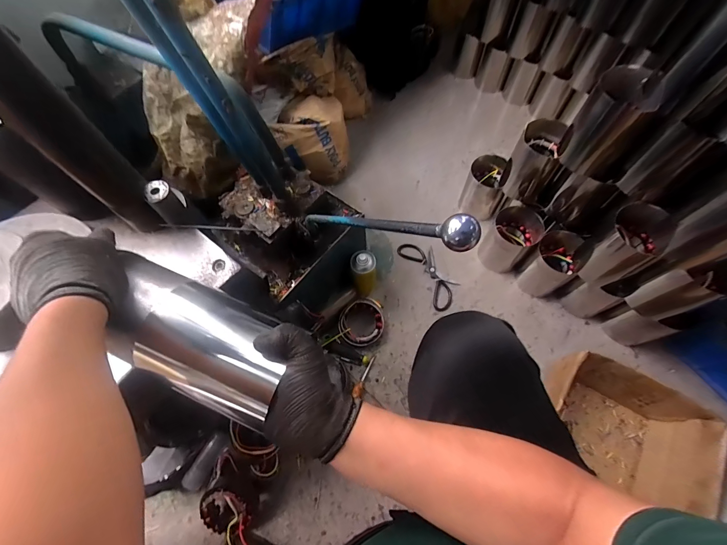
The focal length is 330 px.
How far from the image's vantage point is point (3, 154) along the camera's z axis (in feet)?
1.41

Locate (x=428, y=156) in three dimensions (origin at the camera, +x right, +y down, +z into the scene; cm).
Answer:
(22.3, -39.8, 113.0)

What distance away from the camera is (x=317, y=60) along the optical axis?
3.129 feet

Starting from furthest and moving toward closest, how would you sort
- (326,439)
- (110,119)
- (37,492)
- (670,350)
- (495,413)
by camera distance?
(670,350)
(110,119)
(495,413)
(326,439)
(37,492)

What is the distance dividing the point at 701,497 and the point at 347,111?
1.35 metres

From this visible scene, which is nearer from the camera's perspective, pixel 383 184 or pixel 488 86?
pixel 383 184

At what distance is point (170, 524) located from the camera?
725mm

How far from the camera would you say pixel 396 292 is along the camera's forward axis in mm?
938

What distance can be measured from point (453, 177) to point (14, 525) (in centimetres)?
113.0

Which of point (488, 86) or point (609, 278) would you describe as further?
point (488, 86)

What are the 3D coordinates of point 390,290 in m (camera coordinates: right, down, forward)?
(0.075, 0.052, 0.938)

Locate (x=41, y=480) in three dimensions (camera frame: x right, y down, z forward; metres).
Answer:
(-0.165, 0.107, 0.169)

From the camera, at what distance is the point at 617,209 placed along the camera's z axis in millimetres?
718

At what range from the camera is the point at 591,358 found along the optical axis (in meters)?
0.73

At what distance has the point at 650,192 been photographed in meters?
0.70

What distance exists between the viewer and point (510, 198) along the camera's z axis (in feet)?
2.95

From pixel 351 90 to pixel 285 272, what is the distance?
0.80m

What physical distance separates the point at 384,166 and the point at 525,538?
40.76 inches

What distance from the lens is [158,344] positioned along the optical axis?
356mm

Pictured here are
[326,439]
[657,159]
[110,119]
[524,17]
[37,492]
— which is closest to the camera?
[37,492]

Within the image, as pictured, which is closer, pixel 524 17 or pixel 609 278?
pixel 609 278

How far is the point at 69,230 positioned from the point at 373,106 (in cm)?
107.3

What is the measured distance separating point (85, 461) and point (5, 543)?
0.04 m
